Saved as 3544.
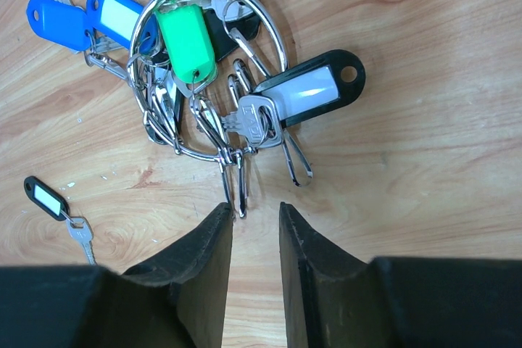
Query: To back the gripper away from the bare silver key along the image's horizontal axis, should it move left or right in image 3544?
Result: Right
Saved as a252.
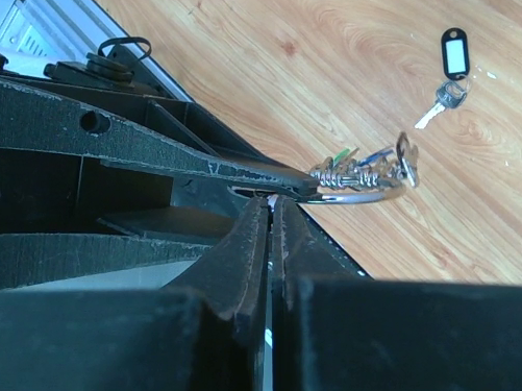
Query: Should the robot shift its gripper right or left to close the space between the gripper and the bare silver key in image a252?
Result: Right
